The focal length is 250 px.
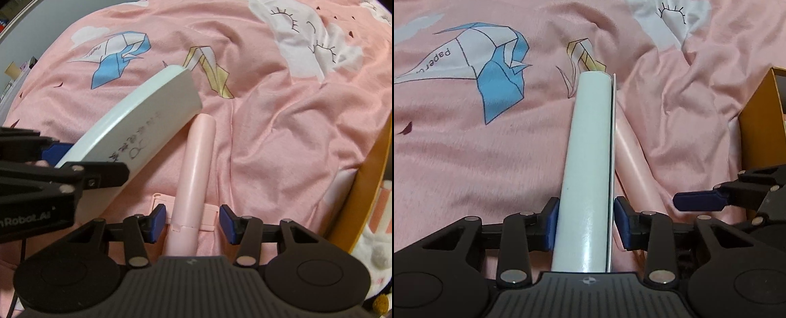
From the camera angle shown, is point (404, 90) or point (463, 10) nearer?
point (404, 90)

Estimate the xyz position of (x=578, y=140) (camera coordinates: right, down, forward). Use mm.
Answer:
(-6, -10, 141)

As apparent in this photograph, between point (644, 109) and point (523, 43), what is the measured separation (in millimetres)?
144

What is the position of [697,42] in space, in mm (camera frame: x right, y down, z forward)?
(151, -161, 303)

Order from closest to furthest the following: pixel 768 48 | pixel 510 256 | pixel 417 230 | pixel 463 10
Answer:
pixel 510 256 → pixel 417 230 → pixel 463 10 → pixel 768 48

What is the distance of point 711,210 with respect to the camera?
188 millimetres

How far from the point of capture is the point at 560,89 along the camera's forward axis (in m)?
0.202

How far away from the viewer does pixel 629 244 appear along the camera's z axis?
0.101 m

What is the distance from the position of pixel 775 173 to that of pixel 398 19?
420 millimetres

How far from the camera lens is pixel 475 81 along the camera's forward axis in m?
0.157

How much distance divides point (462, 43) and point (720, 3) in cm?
38.6

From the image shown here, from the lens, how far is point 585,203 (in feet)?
0.405

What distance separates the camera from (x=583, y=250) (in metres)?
0.110

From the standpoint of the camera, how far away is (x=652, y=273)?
0.064 metres

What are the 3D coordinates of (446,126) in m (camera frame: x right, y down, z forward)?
(-0.090, -0.019, 0.139)

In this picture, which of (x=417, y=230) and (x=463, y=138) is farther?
(x=463, y=138)

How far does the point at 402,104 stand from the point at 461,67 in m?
0.051

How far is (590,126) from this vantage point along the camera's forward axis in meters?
0.144

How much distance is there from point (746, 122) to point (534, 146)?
0.260 meters

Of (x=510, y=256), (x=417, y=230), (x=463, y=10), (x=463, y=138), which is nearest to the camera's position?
(x=510, y=256)

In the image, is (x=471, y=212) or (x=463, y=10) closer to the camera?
(x=471, y=212)

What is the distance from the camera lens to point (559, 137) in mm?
181

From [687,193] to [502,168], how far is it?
15.3 cm
